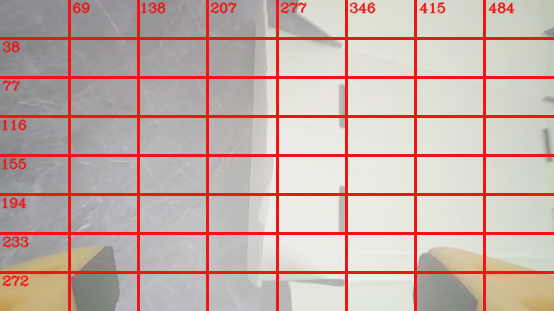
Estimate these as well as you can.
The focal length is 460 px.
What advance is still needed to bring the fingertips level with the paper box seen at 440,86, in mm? The along-axis distance from the fingertips to the paper box seen at 440,86 works out to 146 mm.
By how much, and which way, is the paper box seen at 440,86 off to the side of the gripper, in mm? The left/right displacement of the paper box seen at 440,86 relative to the tool tip is 89 mm to the right.
